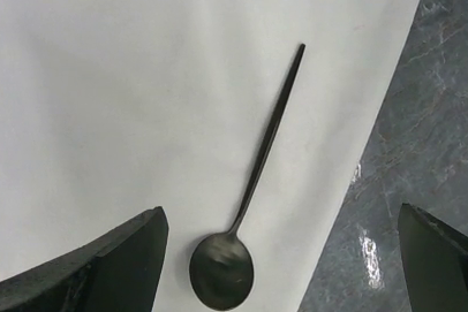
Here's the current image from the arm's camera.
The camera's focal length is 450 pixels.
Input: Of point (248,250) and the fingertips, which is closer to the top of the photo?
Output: the fingertips
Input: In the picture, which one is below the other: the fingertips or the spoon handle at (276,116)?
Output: the fingertips
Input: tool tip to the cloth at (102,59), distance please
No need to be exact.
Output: 0.20m
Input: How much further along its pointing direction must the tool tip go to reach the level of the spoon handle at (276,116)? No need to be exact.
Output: 0.17m
